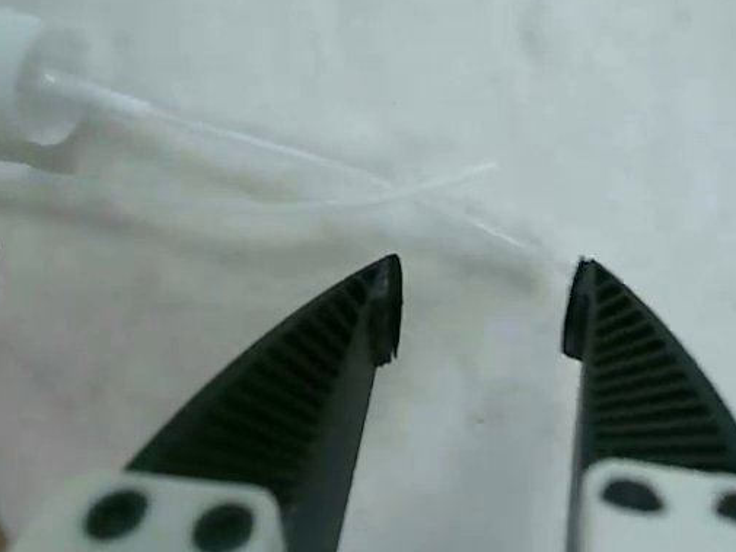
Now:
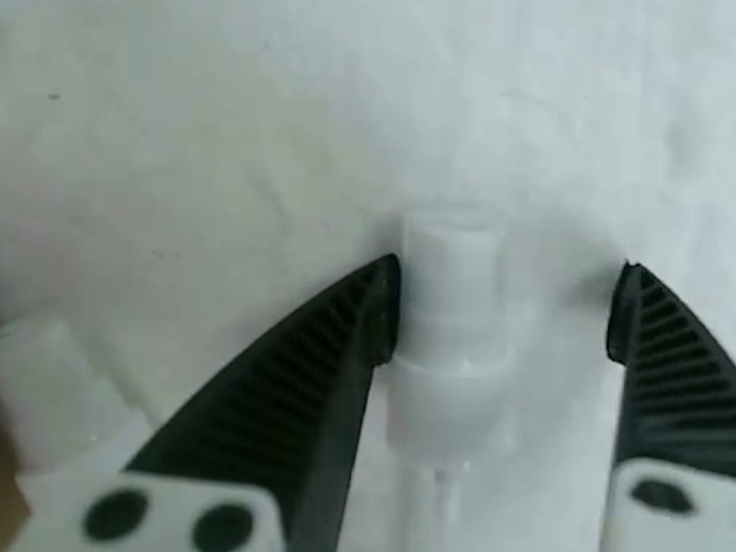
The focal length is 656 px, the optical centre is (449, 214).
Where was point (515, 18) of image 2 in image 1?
out of view
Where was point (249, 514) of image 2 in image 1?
on the gripper
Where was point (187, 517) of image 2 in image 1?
on the gripper
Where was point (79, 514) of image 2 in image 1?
on the gripper
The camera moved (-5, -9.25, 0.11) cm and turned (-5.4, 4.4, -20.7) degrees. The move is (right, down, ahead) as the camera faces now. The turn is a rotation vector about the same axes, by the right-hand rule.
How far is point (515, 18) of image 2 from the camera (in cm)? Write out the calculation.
In image 1: out of view, so can't triangulate
Depth ≈ 14.0 cm
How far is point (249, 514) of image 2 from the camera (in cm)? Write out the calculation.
In image 1: it moves with the camera, so can't triangulate
Depth ≈ 7.6 cm
